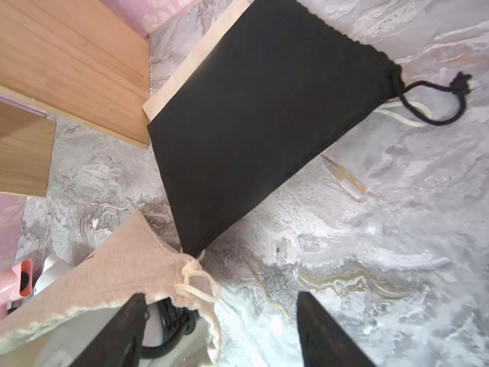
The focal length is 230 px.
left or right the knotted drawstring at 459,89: Right.
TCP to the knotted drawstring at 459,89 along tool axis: 4.4 in.
